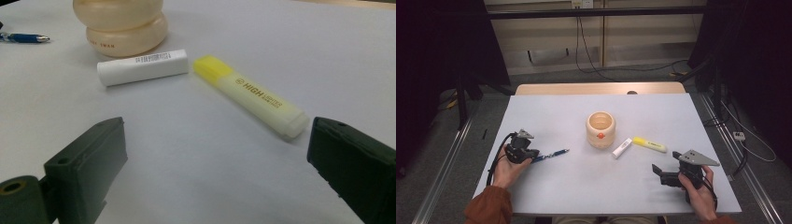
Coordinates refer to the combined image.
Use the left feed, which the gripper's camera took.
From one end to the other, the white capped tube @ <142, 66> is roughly 8.6cm.
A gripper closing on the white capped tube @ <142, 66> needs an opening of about 2.3cm.
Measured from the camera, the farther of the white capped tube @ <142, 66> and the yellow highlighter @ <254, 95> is the white capped tube.
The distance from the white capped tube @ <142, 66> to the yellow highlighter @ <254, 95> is 10.9cm.
